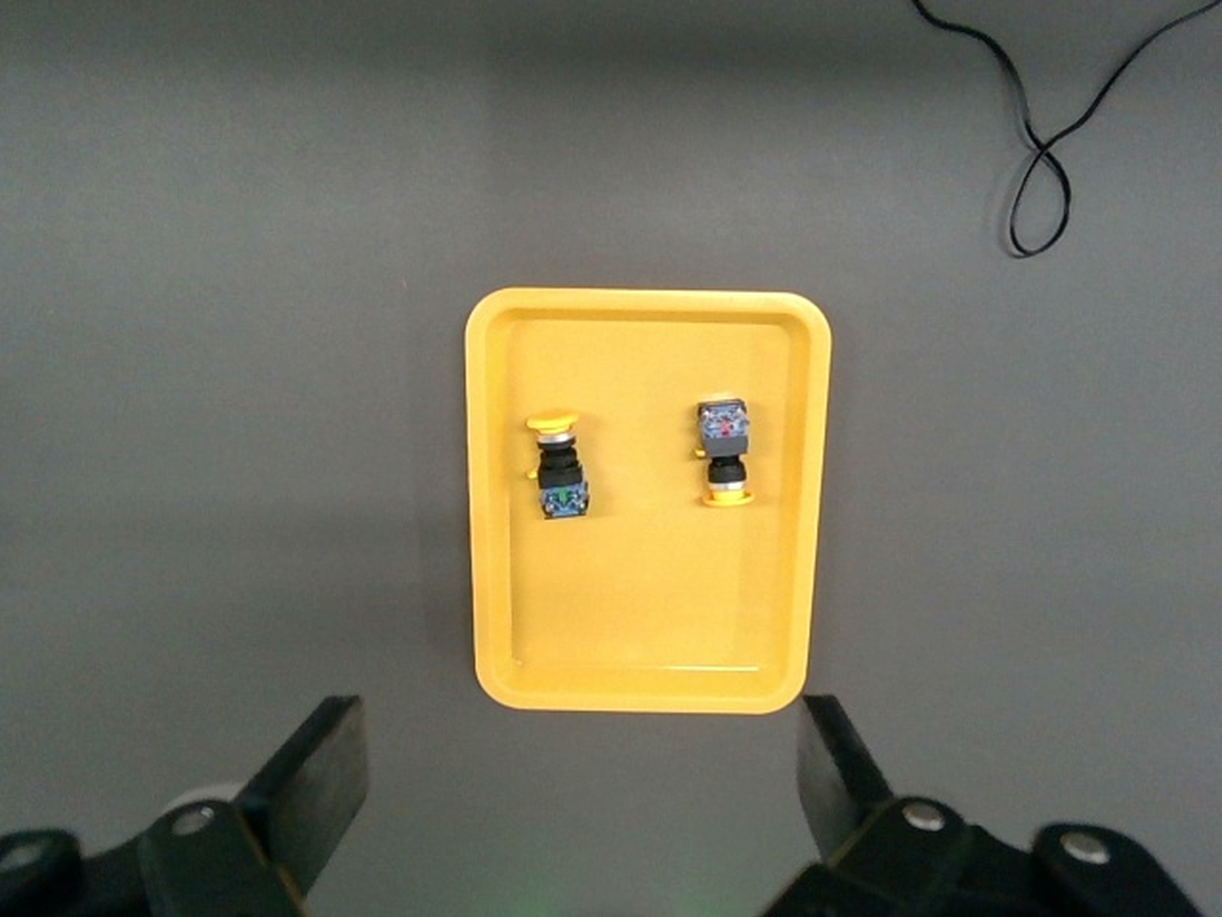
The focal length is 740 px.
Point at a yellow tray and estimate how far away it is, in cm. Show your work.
Pixel: (659, 600)
Edge pixels: (640, 709), (649, 290)
Size in the image = √((649 − 640)² + (709 − 290)²) = 419 px
Real size ≈ 33.2 cm
Distance from the camera = focal length × real size / size in the image = 740 × 33.2 / 419 = 58.6 cm
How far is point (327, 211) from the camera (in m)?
0.548
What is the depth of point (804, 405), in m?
0.548
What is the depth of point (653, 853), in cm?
65.9
